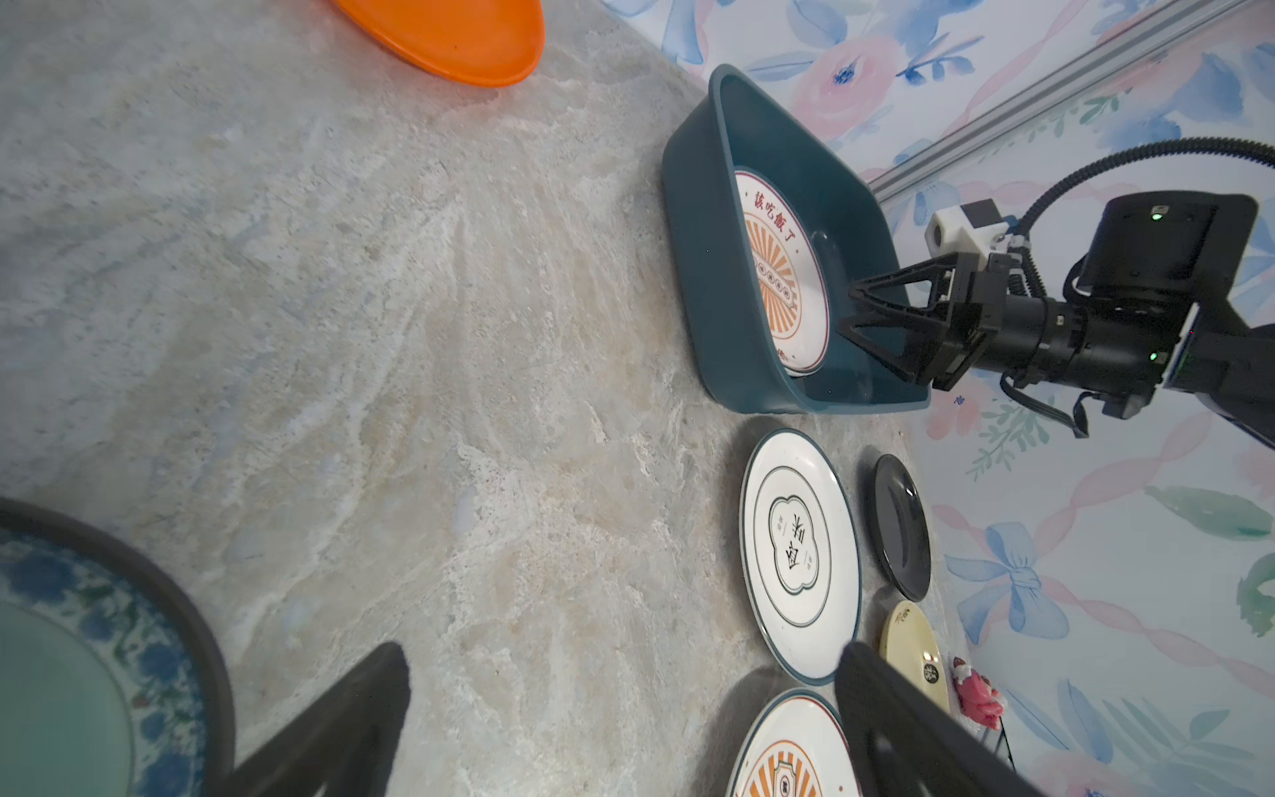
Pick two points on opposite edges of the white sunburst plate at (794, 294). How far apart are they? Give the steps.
True size ~ 17.1 cm
Edge pixels: (768, 182), (811, 372)
Apparent size = sqrt((811 - 768)**2 + (372 - 182)**2) = 195 px
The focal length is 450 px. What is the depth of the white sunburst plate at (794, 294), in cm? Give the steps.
Depth = focal length * true size / apparent size = 450 * 17.1 / 195 = 39.5 cm
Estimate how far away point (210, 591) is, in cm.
14.2
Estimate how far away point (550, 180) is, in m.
0.279
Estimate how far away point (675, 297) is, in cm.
34.0
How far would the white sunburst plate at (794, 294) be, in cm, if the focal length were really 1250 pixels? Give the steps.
Depth = focal length * true size / apparent size = 1250 * 17.1 / 195 = 109.6 cm
